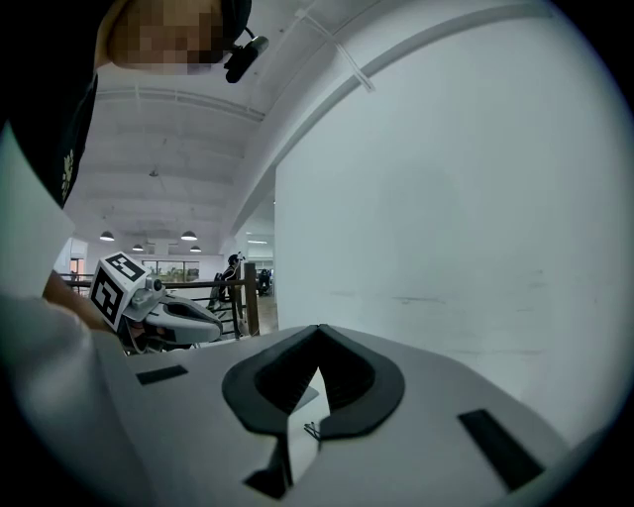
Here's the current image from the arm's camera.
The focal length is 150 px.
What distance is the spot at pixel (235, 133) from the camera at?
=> It's 209.6 cm away.
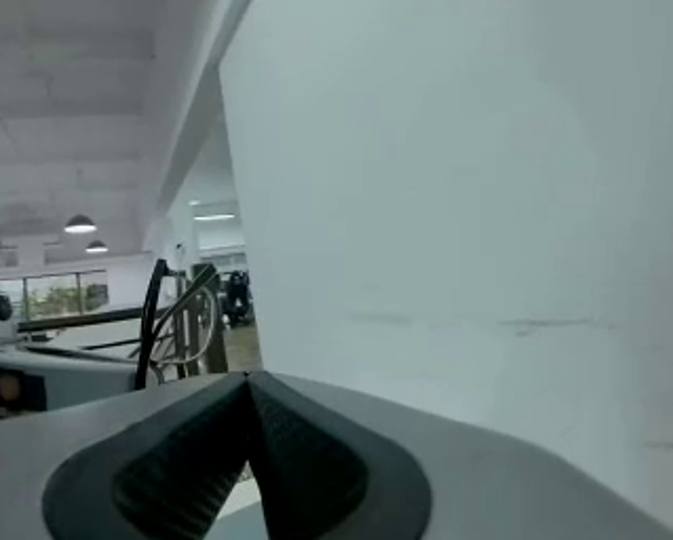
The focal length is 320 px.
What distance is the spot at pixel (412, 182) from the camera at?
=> It's 55.9 cm away.
